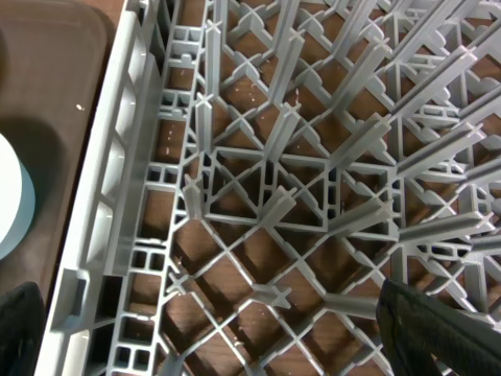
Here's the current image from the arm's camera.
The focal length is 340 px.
[request] fingertips to the brown tray located at (82, 63) under 20cm? Answer yes or no.
[reply] no
